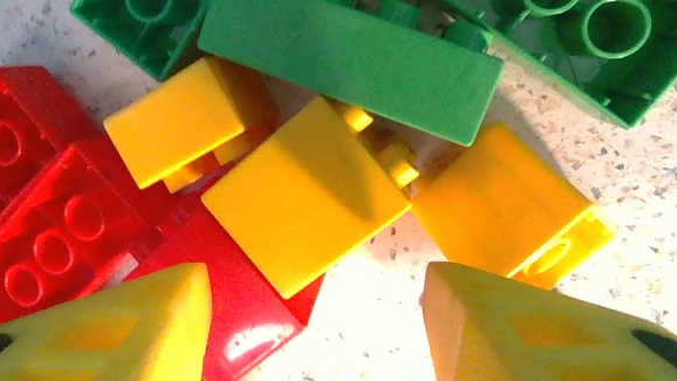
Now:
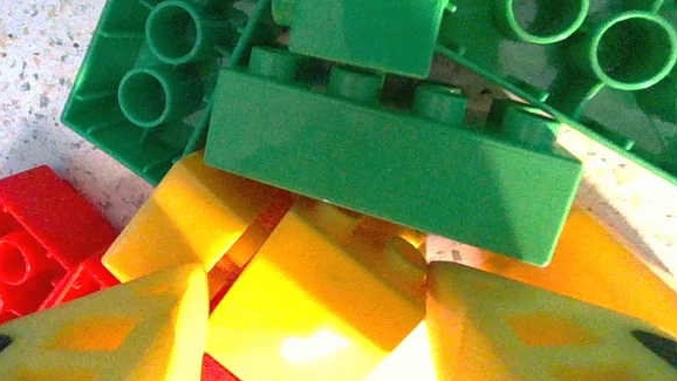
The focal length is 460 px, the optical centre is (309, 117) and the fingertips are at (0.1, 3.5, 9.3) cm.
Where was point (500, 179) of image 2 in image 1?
[441, 71]
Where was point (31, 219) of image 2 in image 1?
[27, 103]
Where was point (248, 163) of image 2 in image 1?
[237, 48]
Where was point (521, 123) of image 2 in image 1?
[462, 30]
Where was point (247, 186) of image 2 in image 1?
[238, 76]
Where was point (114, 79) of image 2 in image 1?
out of view
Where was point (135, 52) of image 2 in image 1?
out of view
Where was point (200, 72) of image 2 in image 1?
out of view
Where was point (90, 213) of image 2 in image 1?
[80, 113]
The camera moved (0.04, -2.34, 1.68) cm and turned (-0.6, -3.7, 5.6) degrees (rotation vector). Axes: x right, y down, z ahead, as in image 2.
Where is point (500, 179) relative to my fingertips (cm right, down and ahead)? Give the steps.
Same point in image 1: (441, 71)
Lens distortion: small
Without the rotation = (441, 71) rotated by (0.6, 3.7, -5.6) degrees = (468, 51)
Shift in y = 51 - 179 = -128 px
Pixels from centre = 51 - 117 = -66 px
Depth = (focal length * move down - pixels from centre * move ahead) / shift = (460 * (-2.34) - (-66) * 1.68) / (-128) = (-1076.4 - (-110.88)) / (-128) = -965.52 / (-128) = 7.5 cm
Right of the camera = (x - centre x) * depth / focal length = (500 - 309) * 7.5 / 460 = 3.1 cm
Down from the camera = (y - centre y) * depth / focal length = (179 - 117) * 7.5 / 460 = 1.0 cm
Offset = (right, down, depth) - fingertips = (3.1, 1.0, 7.5) - (0.1, 3.5, 9.3) = (3.0, -2.5, -1.8) cm
If I closed now, would that point be between the fingertips? no
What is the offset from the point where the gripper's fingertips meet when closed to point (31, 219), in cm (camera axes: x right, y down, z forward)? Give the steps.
Same point in image 1: (27, 103)
Lens distortion: small
Without the rotation = (27, 103) rotated by (0.6, 3.7, -5.6) degrees = (66, 124)
Shift in y = 124 - 219 = -95 px
Pixels from centre = 124 - 117 = 7 px
Depth = (focal length * move down - pixels from centre * move ahead) / shift = (460 * (-2.34) - 7 * 1.68) / (-95) = (-1076.4 - 11.76) / (-95) = -1088.16 / (-95) = 11.5 cm
Right of the camera: about -7.1 cm
Down from the camera: about 2.6 cm
Offset = (right, down, depth) - fingertips = (-7.1, 2.6, 11.5) - (0.1, 3.5, 9.3) = (-7.2, -0.9, 2.2) cm
If I closed now, would that point be between the fingertips? no
